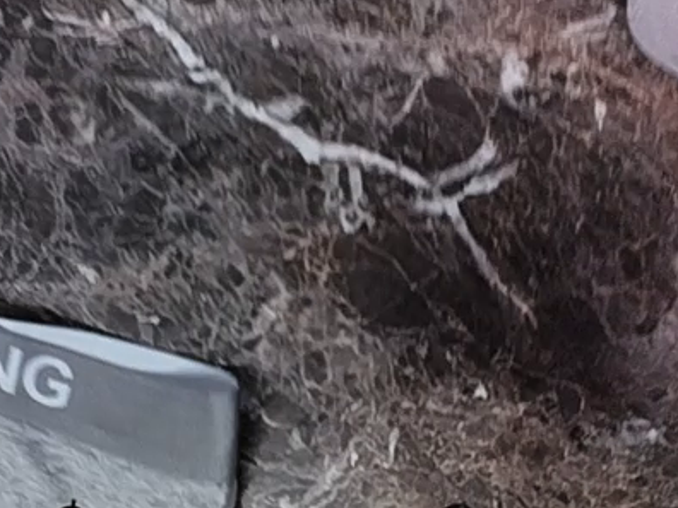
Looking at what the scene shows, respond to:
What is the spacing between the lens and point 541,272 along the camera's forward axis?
17.4 centimetres

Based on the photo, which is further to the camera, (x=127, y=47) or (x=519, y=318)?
(x=127, y=47)

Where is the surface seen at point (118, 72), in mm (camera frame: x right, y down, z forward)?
(-79, -68, 198)

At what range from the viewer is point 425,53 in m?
0.18

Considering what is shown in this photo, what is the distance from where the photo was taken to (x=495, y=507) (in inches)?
6.71

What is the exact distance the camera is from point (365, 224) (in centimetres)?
18.2

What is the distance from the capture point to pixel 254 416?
0.601 ft

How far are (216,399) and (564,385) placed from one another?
0.11 metres

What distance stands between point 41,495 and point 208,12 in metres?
0.19

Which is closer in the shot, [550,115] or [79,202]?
[550,115]

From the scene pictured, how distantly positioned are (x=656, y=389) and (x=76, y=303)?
0.20m

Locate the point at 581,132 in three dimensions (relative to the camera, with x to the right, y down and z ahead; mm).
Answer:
(78, -38, 175)

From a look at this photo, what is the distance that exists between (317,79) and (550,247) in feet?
0.30

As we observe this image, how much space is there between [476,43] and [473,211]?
0.06m

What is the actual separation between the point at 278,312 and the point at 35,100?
128mm

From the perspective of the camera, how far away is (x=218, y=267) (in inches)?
7.39

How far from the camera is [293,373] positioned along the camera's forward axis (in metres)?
0.18

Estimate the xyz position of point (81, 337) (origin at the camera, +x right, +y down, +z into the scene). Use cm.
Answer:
(-8.9, 2.9, 18.9)

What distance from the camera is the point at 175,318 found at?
0.619 ft

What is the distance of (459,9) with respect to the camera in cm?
18.2
